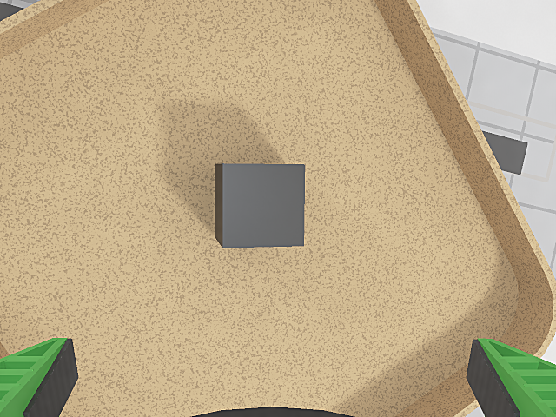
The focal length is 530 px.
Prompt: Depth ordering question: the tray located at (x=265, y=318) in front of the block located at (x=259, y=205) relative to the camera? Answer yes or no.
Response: No.

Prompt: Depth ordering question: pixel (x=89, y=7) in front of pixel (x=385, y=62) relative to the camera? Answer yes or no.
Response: Yes.

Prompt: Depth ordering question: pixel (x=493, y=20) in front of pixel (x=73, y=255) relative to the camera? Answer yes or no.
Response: No.

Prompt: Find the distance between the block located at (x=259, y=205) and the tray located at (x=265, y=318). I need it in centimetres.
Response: 7.2 cm.

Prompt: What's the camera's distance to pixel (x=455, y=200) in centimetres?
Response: 29.2 cm.

